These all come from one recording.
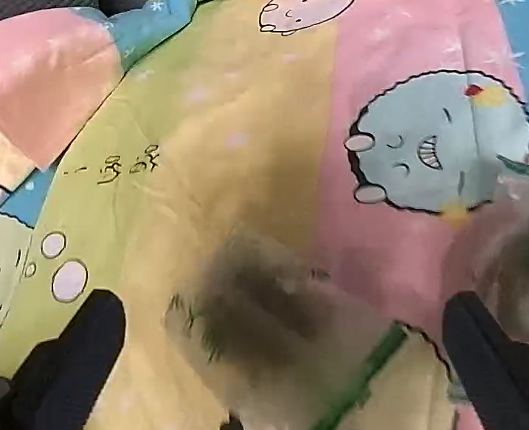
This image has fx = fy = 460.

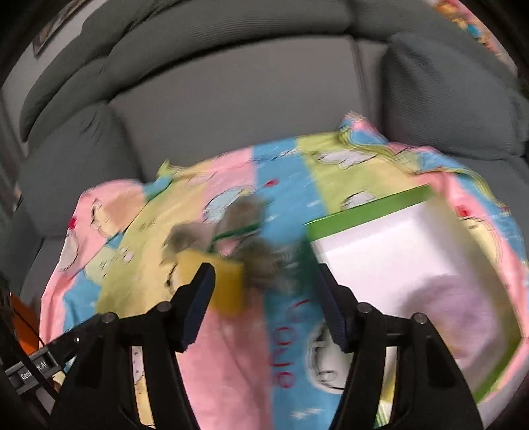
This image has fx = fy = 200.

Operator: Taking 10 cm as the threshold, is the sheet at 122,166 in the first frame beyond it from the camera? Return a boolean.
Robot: true
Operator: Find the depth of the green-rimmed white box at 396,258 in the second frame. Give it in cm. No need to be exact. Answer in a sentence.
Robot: From the look of it, the green-rimmed white box at 396,258 in the second frame is 23 cm from the camera.
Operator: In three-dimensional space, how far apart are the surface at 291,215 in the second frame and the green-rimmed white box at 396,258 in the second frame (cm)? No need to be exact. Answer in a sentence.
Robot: The real-world distance between the surface at 291,215 in the second frame and the green-rimmed white box at 396,258 in the second frame is approximately 18 cm.
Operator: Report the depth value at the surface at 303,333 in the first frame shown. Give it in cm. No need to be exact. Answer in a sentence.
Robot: The surface at 303,333 in the first frame shown has a depth from the camera of 21 cm.
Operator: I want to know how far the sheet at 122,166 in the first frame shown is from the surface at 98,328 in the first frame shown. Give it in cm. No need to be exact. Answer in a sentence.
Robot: The real-world distance between the sheet at 122,166 in the first frame shown and the surface at 98,328 in the first frame shown is approximately 23 cm.
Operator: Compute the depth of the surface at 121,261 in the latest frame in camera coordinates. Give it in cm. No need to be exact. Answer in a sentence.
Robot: The z-distance from the camera to the surface at 121,261 in the latest frame is 34 cm.
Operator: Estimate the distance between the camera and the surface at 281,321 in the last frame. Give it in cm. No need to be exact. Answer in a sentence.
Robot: The surface at 281,321 in the last frame sits 21 cm from the camera.
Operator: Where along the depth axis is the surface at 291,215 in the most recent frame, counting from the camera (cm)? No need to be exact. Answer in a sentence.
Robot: Along the camera's viewing axis, the surface at 291,215 in the most recent frame is 33 cm out.
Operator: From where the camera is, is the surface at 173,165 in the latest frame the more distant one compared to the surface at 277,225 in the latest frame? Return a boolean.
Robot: true
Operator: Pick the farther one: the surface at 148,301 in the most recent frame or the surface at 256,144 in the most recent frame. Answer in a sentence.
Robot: As for the surface at 148,301 in the most recent frame and the surface at 256,144 in the most recent frame, the farther away is the surface at 256,144 in the most recent frame.
